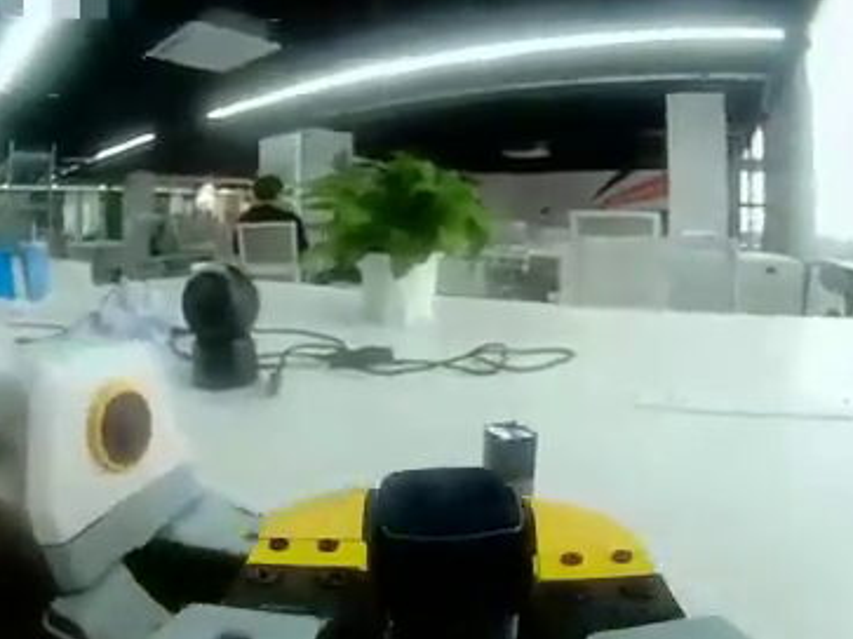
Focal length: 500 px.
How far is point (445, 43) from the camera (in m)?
3.940
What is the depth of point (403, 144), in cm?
525.5
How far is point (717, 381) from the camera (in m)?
0.535
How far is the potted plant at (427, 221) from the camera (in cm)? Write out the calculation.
True size ≈ 28.3 cm
Edges: (339, 266), (477, 197)
Size in pixels = sqrt((477 - 339)^2 + (266 - 197)^2) = 154 px
Depth = focal length * true size / size in pixels = 500 * 28.3 / 154 = 91.9 cm
